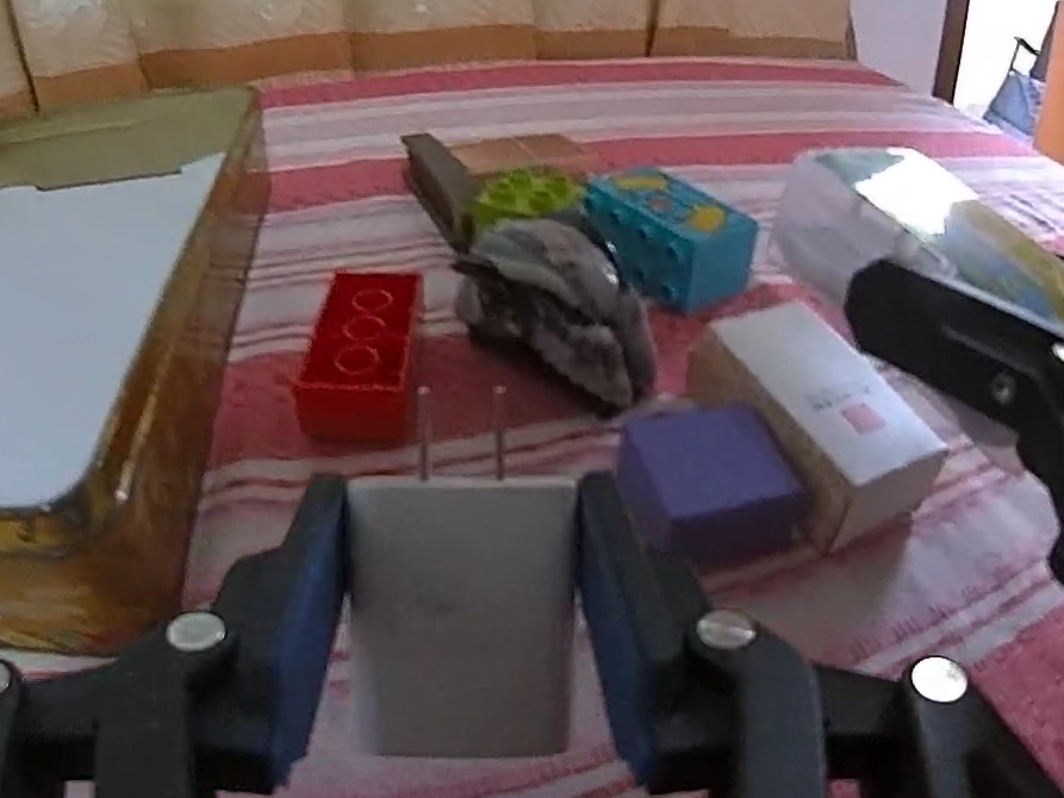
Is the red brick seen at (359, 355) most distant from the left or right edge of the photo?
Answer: right
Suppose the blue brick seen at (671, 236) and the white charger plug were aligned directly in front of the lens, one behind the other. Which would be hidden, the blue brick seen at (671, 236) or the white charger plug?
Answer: the blue brick
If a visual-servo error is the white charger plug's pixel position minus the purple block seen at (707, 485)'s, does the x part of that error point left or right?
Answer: left
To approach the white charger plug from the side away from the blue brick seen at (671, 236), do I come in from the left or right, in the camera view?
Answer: left
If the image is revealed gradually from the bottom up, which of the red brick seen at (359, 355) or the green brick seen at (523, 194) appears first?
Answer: the red brick
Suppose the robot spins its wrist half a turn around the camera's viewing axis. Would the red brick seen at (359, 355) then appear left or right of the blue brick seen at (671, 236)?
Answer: right
